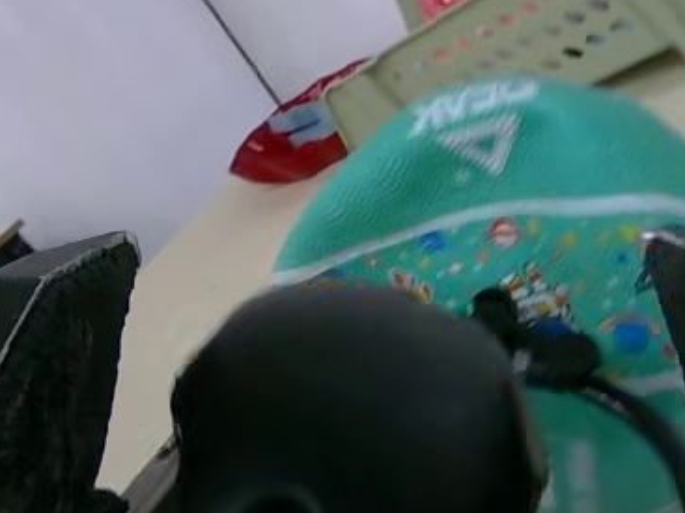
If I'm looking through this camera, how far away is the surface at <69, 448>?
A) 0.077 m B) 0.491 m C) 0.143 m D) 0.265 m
A)
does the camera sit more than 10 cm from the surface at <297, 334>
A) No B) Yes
A)
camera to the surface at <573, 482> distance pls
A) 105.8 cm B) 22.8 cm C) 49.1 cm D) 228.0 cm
B)
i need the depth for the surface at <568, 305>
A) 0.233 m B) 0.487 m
A)
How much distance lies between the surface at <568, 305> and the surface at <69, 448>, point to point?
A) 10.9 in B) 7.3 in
B)
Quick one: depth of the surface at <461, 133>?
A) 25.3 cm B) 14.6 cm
A)
